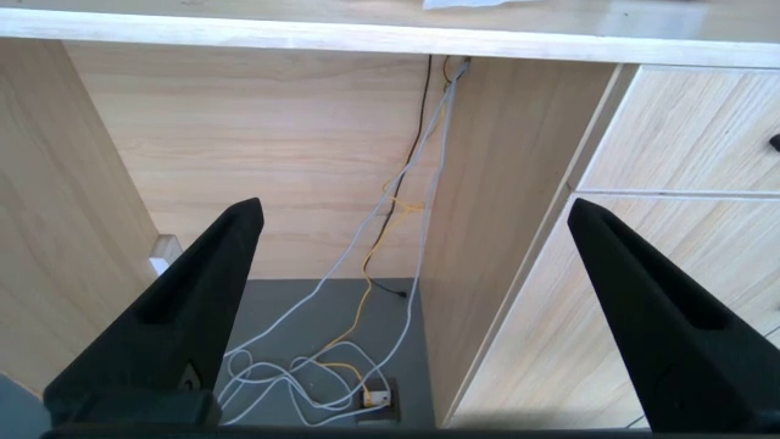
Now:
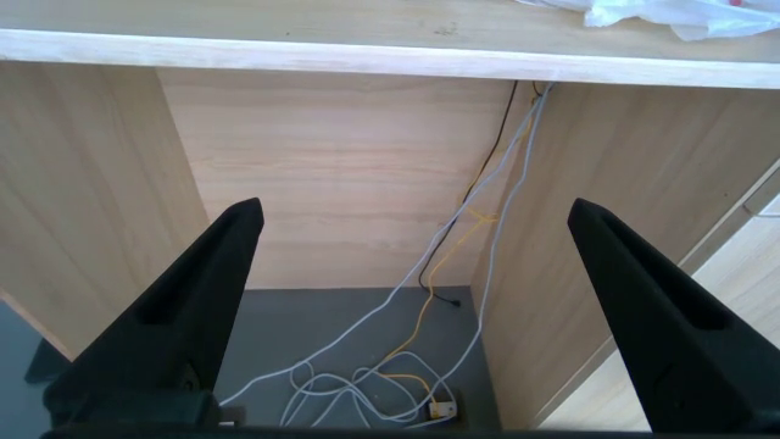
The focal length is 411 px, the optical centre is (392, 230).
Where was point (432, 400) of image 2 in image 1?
[364, 389]
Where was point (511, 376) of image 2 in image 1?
[440, 366]
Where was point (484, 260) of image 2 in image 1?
[425, 251]
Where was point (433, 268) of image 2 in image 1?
[378, 260]
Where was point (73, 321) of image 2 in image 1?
out of view
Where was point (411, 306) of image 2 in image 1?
[351, 297]
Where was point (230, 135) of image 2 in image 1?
[155, 123]
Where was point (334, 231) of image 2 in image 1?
[273, 220]
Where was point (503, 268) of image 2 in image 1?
[436, 259]
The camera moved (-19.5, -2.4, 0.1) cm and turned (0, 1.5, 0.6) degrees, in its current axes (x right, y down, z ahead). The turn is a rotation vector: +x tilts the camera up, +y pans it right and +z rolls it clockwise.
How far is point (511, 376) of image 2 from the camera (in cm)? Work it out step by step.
In image 1: (440, 366)
Lens distortion: small
Corrected for the turn = (440, 366) rotated by (0, -1.5, -0.6) degrees = (431, 365)
Shift in x = 431 - 511 = -80 px
Pixels from centre = 431 - 392 = 39 px
Depth = (focal length · move right - pixels from centre · move ahead) / shift = (411 · (-19.5) - 39 · 0.1) / (-80) = (-8014.5 - 3.9) / (-80) = -8018.4 / (-80) = 100.2 cm
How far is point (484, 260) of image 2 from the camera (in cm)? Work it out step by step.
In image 1: (425, 251)
Lens distortion: small
Corrected for the turn = (425, 251) rotated by (0, -1.5, -0.6) degrees = (414, 251)
Shift in x = 414 - 484 = -70 px
Pixels from centre = 414 - 392 = 22 px
Depth = (focal length · move right - pixels from centre · move ahead) / shift = (411 · (-19.5) - 22 · 0.1) / (-70) = (-8014.5 - 2.2) / (-70) = -8016.7 / (-70) = 114.5 cm
